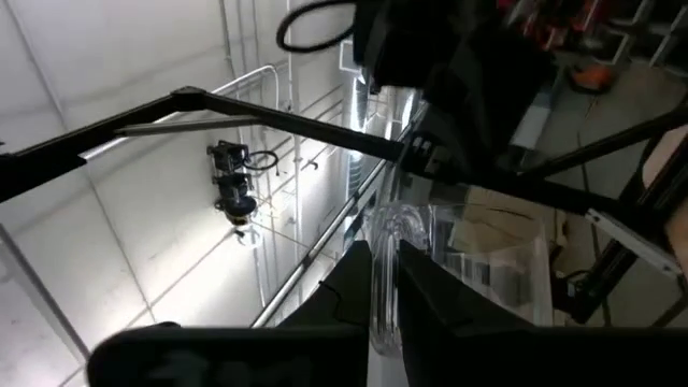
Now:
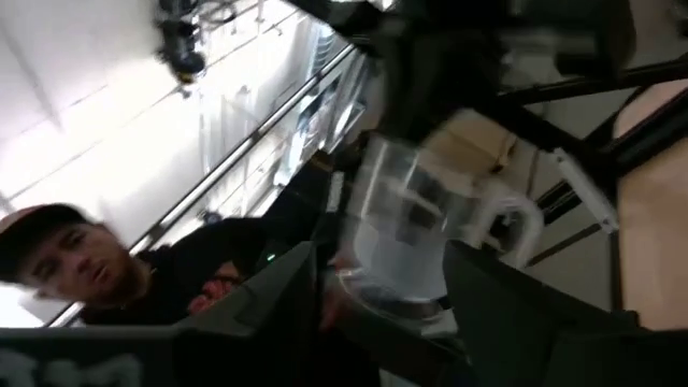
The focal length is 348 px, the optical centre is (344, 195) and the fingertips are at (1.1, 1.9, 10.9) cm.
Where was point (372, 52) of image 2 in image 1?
[400, 162]
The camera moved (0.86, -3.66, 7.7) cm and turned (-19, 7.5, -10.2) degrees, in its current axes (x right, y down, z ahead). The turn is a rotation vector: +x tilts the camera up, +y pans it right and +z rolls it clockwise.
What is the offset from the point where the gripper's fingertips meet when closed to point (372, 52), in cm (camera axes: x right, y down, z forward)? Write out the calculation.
Match in image 1: (400, 162)
Lens distortion: small
Corrected for the turn = (400, 162) rotated by (19, -7.5, 10.2) degrees = (373, 46)
Disparity in y = 46 - 52 = -6 px, too small to triangulate
Depth ≈ 27.4 cm
Right of the camera = (x - centre x) × depth / focal length = (372 - 344) × 27.4 / 348 = 2.2 cm
Down from the camera = (y - centre y) × depth / focal length = (52 - 195) × 27.4 / 348 = -11.3 cm
Offset = (right, down, depth) - fingertips = (2.2, -11.3, 27.4) - (1.1, 1.9, 10.9) = (1.1, -13.2, 16.5) cm
Would closing now pinch that exact spot? no
